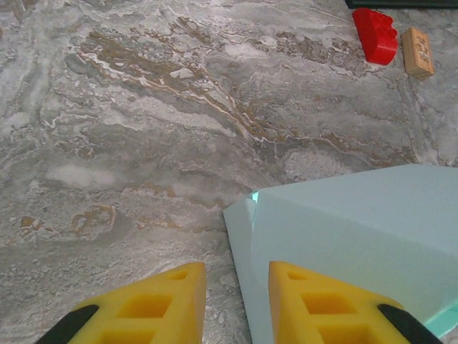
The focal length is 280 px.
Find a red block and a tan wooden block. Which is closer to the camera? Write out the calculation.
Red block: at (375, 34), depth ≈ 29.0 cm
Tan wooden block: at (417, 51), depth ≈ 32.3 cm
Depths: 29.0 < 32.3
Answer: red block
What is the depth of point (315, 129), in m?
0.239
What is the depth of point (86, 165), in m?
0.157
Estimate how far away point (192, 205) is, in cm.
17.6
